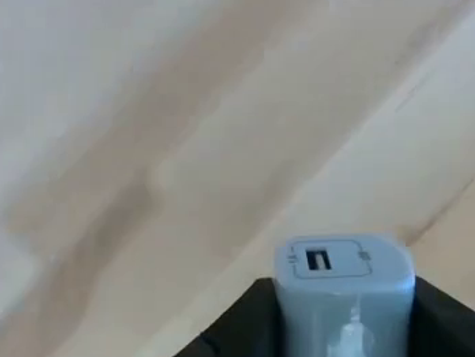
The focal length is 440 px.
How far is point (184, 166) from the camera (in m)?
0.165
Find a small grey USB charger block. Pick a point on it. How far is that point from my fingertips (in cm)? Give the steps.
Where the fingertips would meet: pixel (348, 301), depth ≈ 10.9 cm
Small grey USB charger block: pixel (343, 331), depth ≈ 9.0 cm
Forward = object depth - fingertip depth = 9.0 - 10.9 = -1.9 cm
Right of the fingertips ≈ -0.3 cm
Down from the fingertips ≈ 0.3 cm
Straight-line distance = sqrt(forward^2 + right^2 + down^2) = sqrt((-1.9)^2 + (-0.3)^2 + 0.3^2) = 1.9 cm
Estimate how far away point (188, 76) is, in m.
0.165
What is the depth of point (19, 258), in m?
0.161
